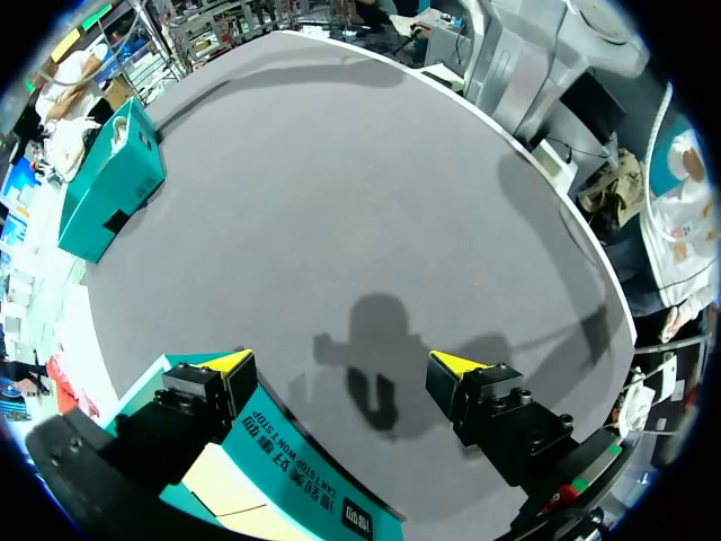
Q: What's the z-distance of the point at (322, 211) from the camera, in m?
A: Somewhere near 0.328 metres.
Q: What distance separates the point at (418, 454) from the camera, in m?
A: The point at (418, 454) sits about 0.237 metres away.
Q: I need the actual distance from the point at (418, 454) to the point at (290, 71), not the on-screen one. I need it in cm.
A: About 83.2 centimetres, straight-line.
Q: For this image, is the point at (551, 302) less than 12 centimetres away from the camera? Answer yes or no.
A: No
